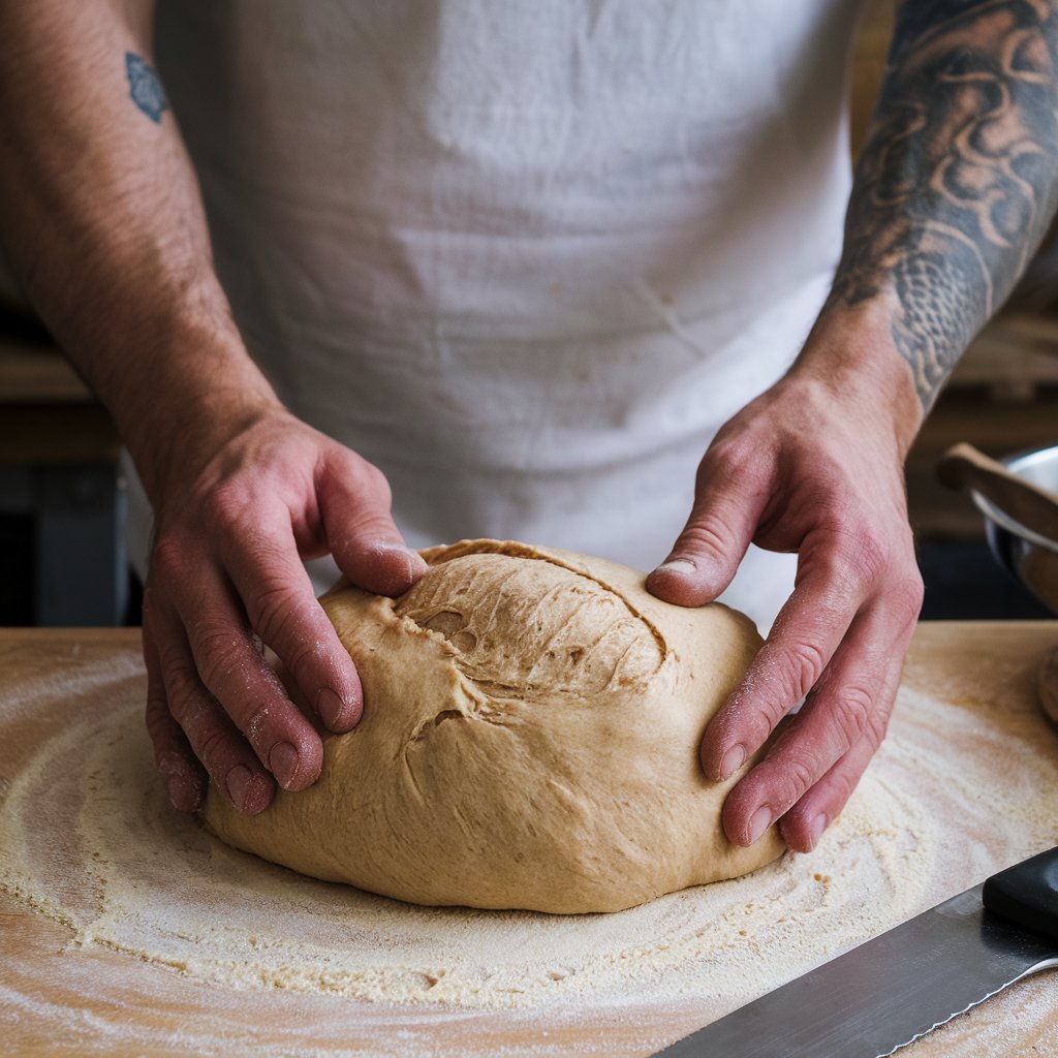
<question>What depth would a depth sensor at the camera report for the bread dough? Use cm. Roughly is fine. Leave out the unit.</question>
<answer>74</answer>
